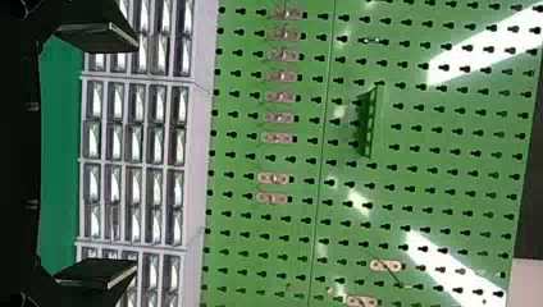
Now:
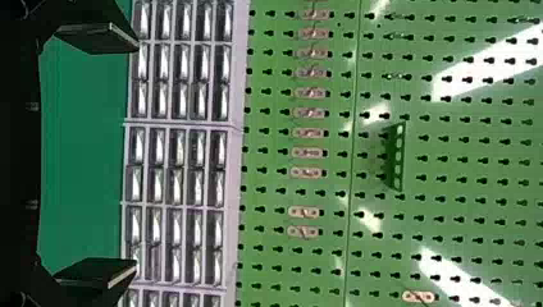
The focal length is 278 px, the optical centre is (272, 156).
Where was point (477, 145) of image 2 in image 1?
[452, 115]
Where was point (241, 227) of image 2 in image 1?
[209, 192]
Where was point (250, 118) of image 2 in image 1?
[220, 80]
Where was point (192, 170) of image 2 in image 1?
[152, 127]
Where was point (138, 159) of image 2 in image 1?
[96, 114]
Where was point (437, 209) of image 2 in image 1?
[408, 179]
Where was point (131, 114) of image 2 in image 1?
[88, 67]
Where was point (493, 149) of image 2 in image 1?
[468, 119]
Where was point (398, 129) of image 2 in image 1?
[372, 95]
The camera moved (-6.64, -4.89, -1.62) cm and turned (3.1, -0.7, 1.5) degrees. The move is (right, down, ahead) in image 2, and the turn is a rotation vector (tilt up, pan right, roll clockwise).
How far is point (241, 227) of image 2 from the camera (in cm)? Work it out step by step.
In image 1: (209, 192)
Lens distortion: small
With the camera's turn undone = (209, 192) rotated by (-3.1, 0.7, -1.5) degrees = (213, 209)
Disparity in x = 213 - 241 = -28 px
Pixels from centre = 213 - 272 = -59 px
Depth = (focal length · move right - pixels from centre · move ahead) / disparity = (278 · (-6.64) - (-59) · (-1.62)) / (-28) = (-1845.92 - 95.58) / (-28) = -1941.5 / (-28) = 69.3 cm
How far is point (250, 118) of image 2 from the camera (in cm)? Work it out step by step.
In image 1: (220, 80)
Lens distortion: small
With the camera's turn undone = (220, 80) rotated by (-3.1, 0.7, -1.5) degrees = (222, 97)
Disparity in x = 222 - 250 = -28 px
Pixels from centre = 222 - 272 = -50 px
Depth = (focal length · move right - pixels from centre · move ahead) / disparity = (278 · (-6.64) - (-50) · (-1.62)) / (-28) = (-1845.92 - 81) / (-28) = -1926.92 / (-28) = 68.8 cm
